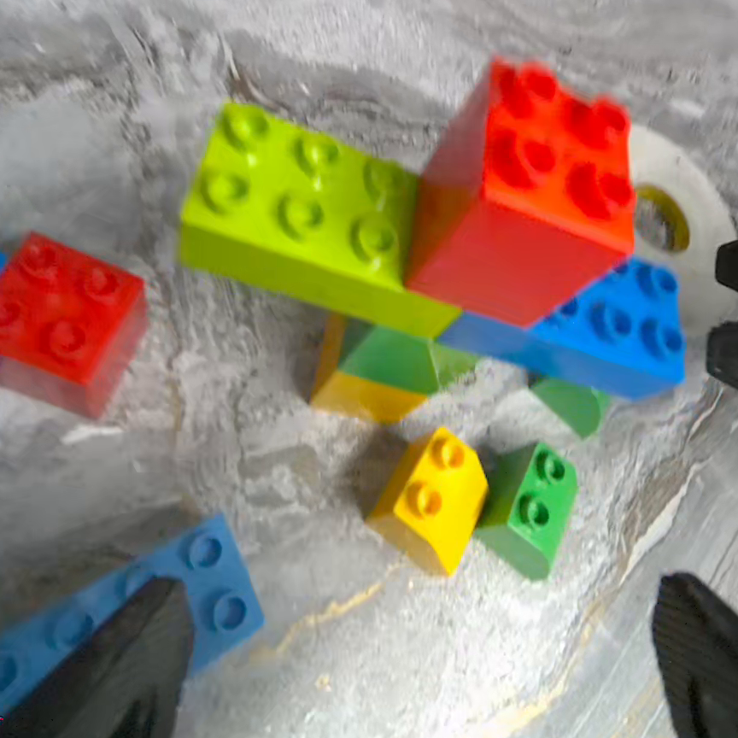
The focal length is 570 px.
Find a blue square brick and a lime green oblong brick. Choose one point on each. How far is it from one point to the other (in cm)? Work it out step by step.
Blue square brick: pixel (608, 342), depth ≈ 14.6 cm
Lime green oblong brick: pixel (295, 217), depth ≈ 12.3 cm
Offset in the image plane ≈ 7.9 cm
Depth offset = 14.6 - 12.3 = 2.3 cm
Straight-line distance = sqrt(offset in the image plane^2 + depth offset^2) = sqrt(7.9^2 + 2.3^2) = 8.2 cm
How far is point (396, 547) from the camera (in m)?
0.197
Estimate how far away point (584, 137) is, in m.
0.110
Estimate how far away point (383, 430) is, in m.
0.214
